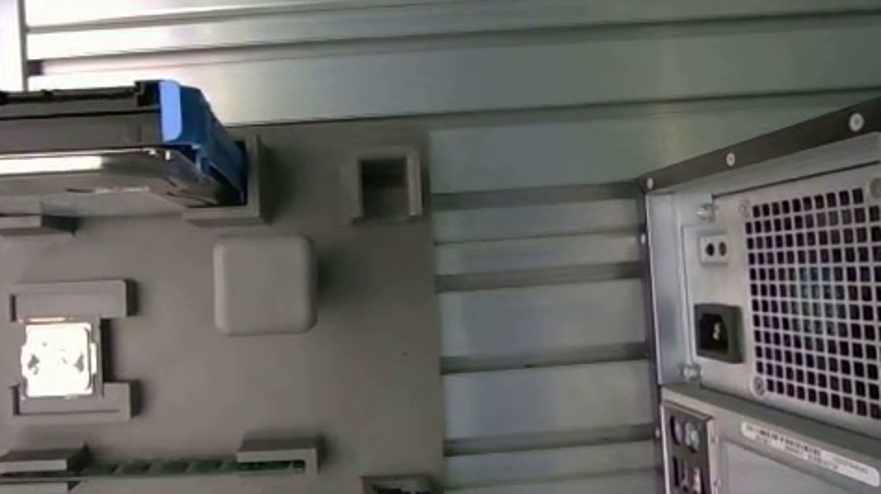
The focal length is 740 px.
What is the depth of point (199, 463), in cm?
33.5
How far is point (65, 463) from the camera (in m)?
0.320
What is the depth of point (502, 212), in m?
0.358
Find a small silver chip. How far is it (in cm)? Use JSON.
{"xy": [60, 353], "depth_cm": 33.2}
